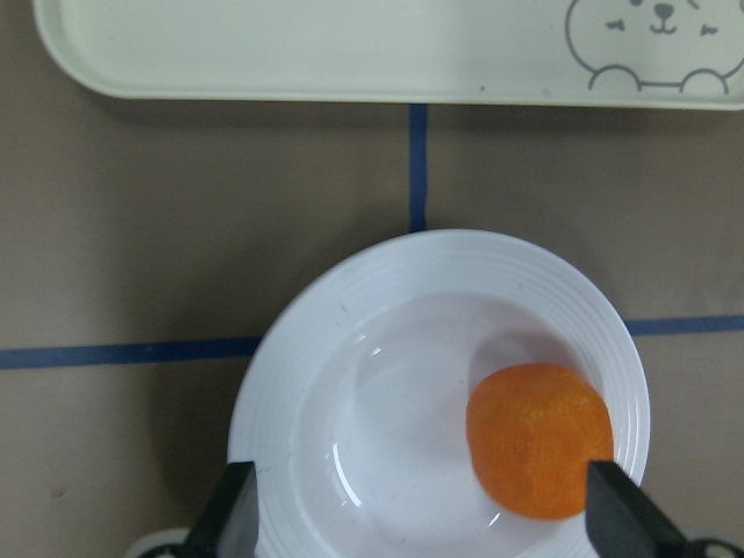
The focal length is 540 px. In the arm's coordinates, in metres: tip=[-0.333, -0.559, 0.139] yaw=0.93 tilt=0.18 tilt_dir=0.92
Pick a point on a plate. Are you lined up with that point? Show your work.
Plate: at (363, 374)
Where the gripper would land: (358, 367)
Offset right in the image ≈ 0.003 m
Offset up in the image ≈ -0.005 m
Image right, in the arm's axes = (cos(yaw), sin(yaw)) = (cos(0.93), sin(0.93)) = (0.598, 0.802)
Image up, in the arm's axes = (-sin(yaw), cos(yaw)) = (-0.802, 0.598)
Move = offset right × image right + offset up × image up = 0.003 × (0.598, 0.802) + (-0.005) × (-0.802, 0.598) = (0.006, -0.001) m
New position = tip + move = (-0.333, -0.559) + (0.006, -0.001) = (-0.327, -0.560) m
Length of the move = √(0.006² + (-0.001)²) = 0.006 m
Lined up (within 0.02 m)? 0.006 < 0.02, so yes
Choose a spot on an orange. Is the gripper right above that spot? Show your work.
Orange: at (538, 421)
Where the gripper would land: (358, 367)
Offset right in the image ≈ 0.076 m
Offset up in the image ≈ -0.018 m
Image right, in the arm's axes = (cos(yaw), sin(yaw)) = (cos(0.93), sin(0.93)) = (0.598, 0.802)
Image up, in the arm's axes = (-sin(yaw), cos(yaw)) = (-0.802, 0.598)
Move = offset right × image right + offset up × image up = 0.076 × (0.598, 0.802) + (-0.018) × (-0.802, 0.598) = (0.060, 0.050) m
New position = tip + move = (-0.333, -0.559) + (0.060, 0.050) = (-0.273, -0.509) m
Length of the move = √(0.060² + 0.050²) = 0.078 m
Lined up (within 0.02 m)? 0.078 ≥ 0.02, so no
